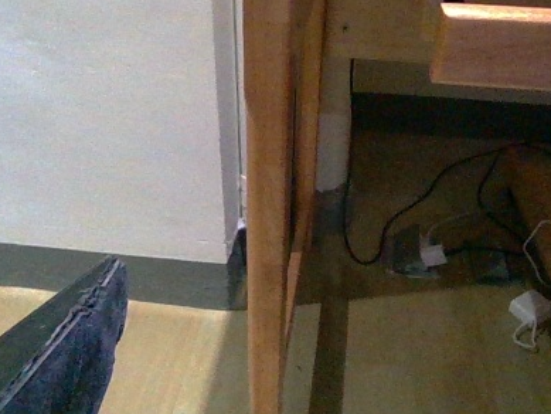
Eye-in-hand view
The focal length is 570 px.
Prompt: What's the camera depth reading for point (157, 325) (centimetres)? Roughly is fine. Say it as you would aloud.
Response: One hundred one centimetres.

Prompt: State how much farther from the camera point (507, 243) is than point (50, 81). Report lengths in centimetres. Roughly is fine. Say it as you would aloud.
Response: Forty-one centimetres.

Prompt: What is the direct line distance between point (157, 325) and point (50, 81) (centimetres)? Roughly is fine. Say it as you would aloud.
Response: Forty-five centimetres.

